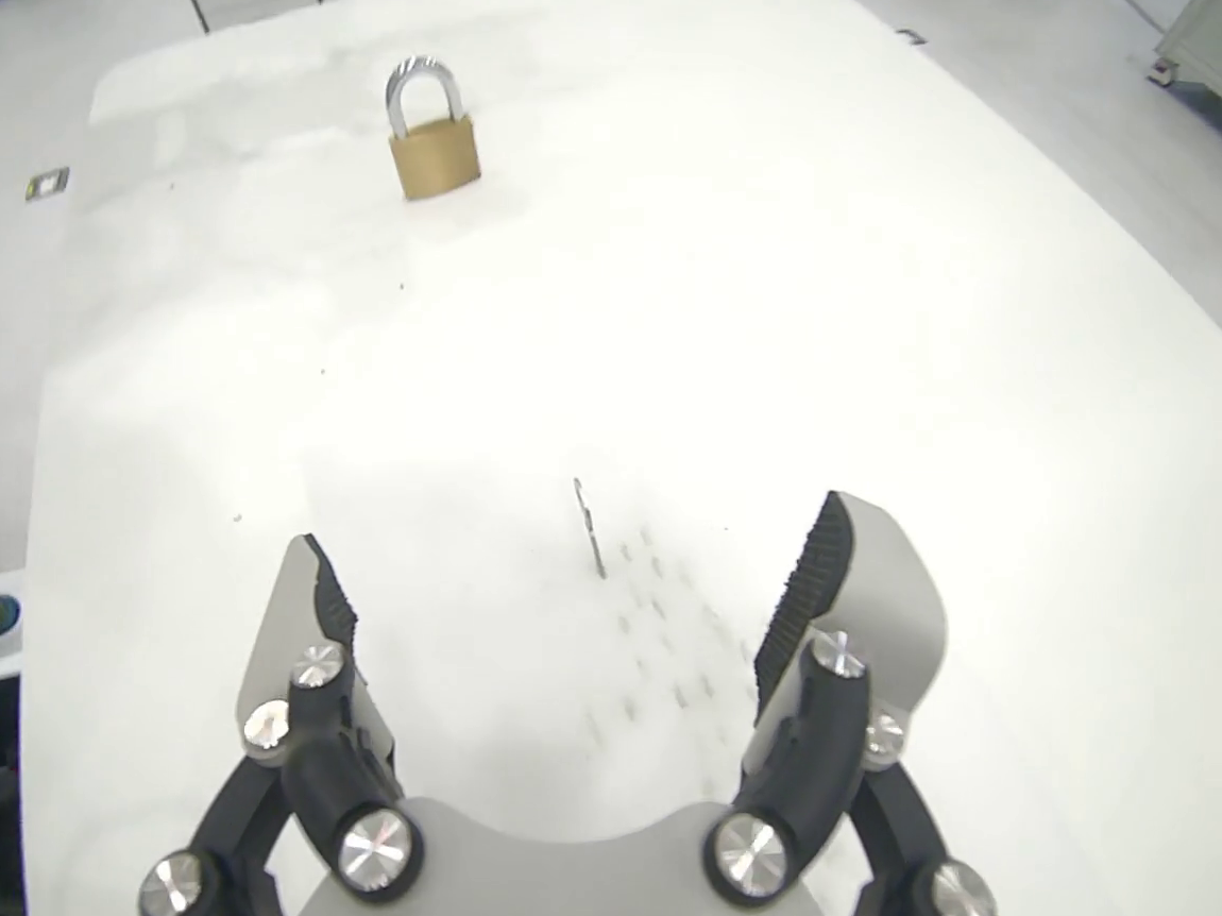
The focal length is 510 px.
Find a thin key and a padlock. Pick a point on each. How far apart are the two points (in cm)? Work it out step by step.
Thin key: at (589, 524), depth ~ 19.4 cm
Padlock: at (431, 148), depth ~ 26.4 cm
Difference in the image plane ~ 21.1 cm
Depth difference = 26.4 - 19.4 = 7.0 cm
Total distance = sqrt(difference in the image plane**2 + depth difference**2) = sqrt(21.1**2 + 7.0**2) = 22.2 cm
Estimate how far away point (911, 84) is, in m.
0.330
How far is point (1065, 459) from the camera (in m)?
0.203
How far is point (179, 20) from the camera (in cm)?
191.3
